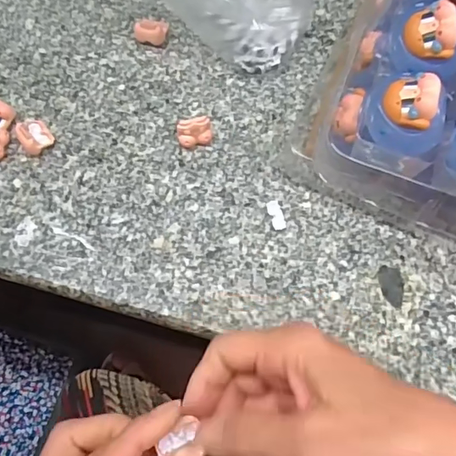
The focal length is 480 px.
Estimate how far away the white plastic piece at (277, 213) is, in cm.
31.6
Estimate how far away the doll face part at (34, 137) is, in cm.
33.4
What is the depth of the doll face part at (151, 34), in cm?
36.9
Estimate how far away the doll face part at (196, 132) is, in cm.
33.1
